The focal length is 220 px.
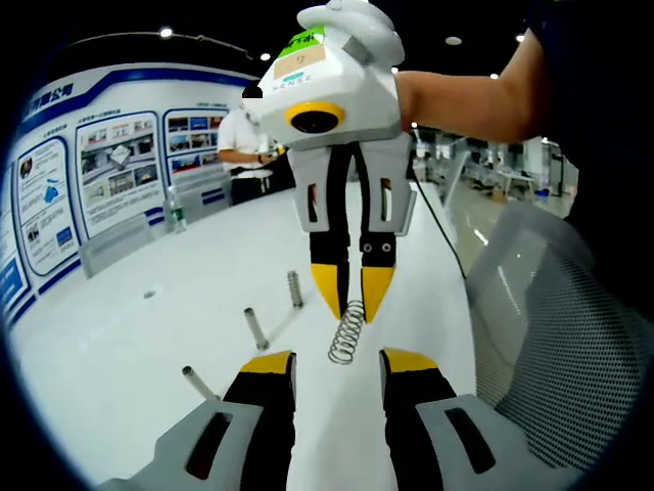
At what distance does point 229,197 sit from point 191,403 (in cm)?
279.5

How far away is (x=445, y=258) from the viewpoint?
40.1cm

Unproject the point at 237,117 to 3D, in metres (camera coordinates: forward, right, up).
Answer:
(1.176, -0.658, 0.916)

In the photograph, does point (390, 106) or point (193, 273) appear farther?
point (193, 273)

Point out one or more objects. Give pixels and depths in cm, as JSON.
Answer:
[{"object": "pins", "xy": [253, 327], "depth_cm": 22.1}]

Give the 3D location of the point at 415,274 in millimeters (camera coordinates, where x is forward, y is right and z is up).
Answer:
(361, 144, -42)

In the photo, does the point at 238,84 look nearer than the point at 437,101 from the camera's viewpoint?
No

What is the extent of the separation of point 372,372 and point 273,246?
1.382ft

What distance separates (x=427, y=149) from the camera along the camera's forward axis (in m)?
4.452

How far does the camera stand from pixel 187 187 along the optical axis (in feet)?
6.288

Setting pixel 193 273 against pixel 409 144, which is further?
pixel 193 273

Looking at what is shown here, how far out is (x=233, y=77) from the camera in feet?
6.521

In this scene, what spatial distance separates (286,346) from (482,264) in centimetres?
32.0

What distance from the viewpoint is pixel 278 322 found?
0.279 metres

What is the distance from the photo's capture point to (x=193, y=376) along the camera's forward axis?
136mm

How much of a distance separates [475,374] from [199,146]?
2.782 metres

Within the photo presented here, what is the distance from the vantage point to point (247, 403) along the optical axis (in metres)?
0.061

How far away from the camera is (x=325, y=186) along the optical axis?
139 millimetres
